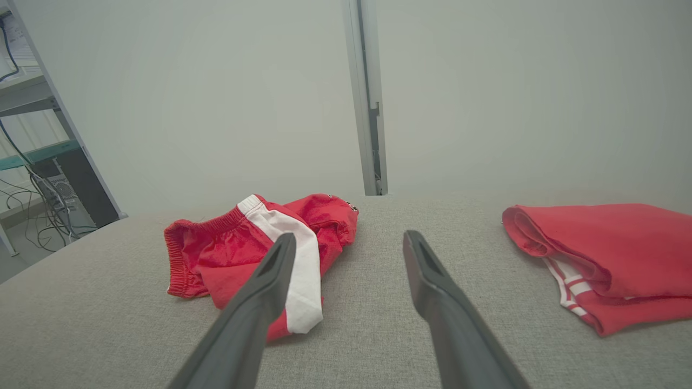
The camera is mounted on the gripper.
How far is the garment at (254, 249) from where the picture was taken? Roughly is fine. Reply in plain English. Seen from the camera, the garment at (254, 249) lies at a depth of 26 cm.
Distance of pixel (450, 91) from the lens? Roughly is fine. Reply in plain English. The estimated depth of pixel (450, 91) from the camera is 64 cm.
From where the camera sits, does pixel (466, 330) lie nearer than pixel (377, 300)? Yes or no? Yes
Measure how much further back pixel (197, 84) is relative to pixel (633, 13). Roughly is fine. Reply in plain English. Relative to pixel (633, 13), pixel (197, 84) is further back by 24 cm.
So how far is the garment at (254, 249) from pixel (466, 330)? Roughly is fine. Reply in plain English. In the real scene, the garment at (254, 249) and pixel (466, 330) are separated by 23 cm, point to point.
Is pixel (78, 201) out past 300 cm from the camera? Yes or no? No
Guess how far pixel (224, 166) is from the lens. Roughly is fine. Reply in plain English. The picture puts pixel (224, 166) at a depth of 84 cm.
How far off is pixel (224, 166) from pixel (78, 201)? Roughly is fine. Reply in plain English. The distance separating pixel (78, 201) and pixel (224, 166) is roughly 128 cm.
